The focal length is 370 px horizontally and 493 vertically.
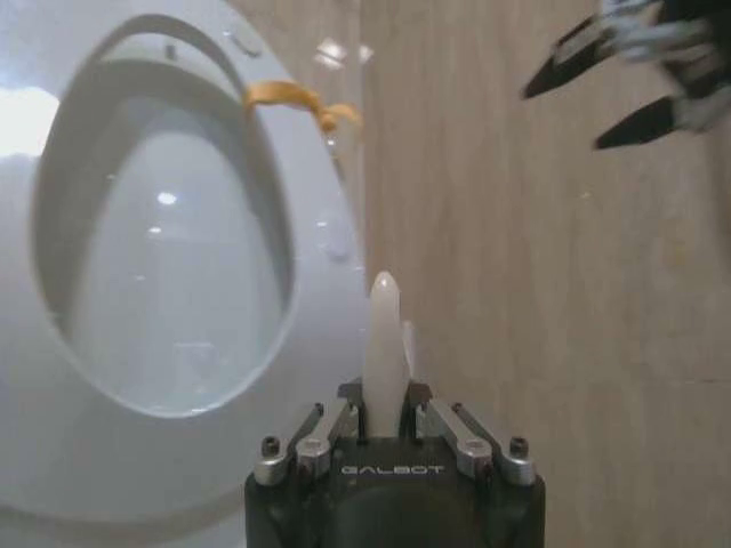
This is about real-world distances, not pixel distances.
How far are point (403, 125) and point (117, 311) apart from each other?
69.4 cm

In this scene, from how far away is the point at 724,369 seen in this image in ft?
1.31

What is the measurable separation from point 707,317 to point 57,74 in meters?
0.67

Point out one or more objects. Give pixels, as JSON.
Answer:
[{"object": "toilet brush", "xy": [384, 343]}]

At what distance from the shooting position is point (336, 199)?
15.95 inches

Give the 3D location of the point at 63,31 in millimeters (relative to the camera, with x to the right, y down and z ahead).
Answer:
(-258, -160, 319)

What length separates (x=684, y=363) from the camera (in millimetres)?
427

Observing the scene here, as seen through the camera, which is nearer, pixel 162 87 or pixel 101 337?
pixel 101 337

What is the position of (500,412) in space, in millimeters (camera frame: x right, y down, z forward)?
(225, 166, 616)

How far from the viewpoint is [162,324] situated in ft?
1.18

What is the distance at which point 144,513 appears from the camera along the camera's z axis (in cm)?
29.7

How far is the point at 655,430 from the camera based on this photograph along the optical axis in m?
0.44

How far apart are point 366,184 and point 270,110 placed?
517mm

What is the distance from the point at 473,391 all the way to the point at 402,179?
399 millimetres

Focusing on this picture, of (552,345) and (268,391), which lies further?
(552,345)

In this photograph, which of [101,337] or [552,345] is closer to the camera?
[101,337]

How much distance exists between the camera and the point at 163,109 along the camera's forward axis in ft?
1.36

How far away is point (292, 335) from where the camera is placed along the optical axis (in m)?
0.32
